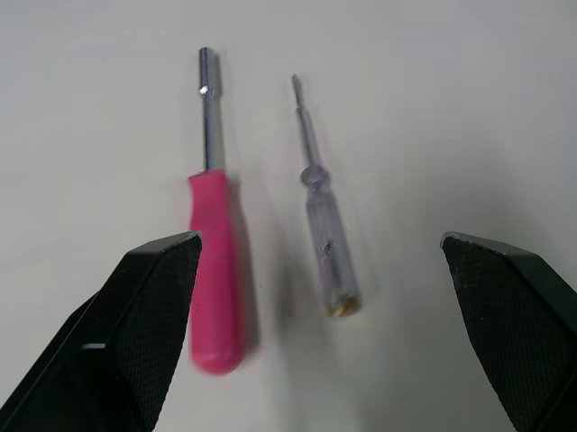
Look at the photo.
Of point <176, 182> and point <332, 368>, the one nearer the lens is point <332, 368>.
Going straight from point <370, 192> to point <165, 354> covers 12.1 cm.
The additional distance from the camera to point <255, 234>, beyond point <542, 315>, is 10.6 cm.
